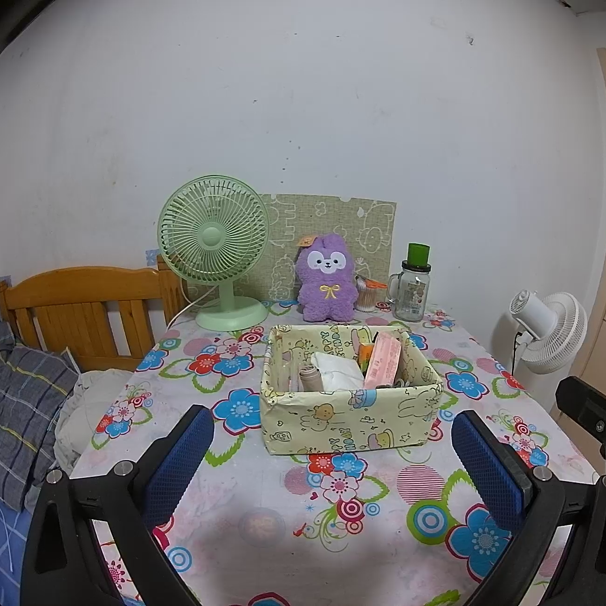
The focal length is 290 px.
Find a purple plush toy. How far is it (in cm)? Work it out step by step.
Position in the image: (324, 266)
Edge pixels: (301, 280), (354, 276)
Span in the image = √((354 - 301)² + (280 - 276)²) = 53 px
Actual span ≈ 12.6 cm
Distance from the camera = focal length × actual span / span in the image = 290 × 12.6 / 53 = 68.9 cm
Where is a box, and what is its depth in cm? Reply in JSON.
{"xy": [363, 419], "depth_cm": 29.3}
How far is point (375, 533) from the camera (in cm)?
22.3
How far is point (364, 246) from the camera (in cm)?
74.8
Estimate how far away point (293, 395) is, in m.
0.267
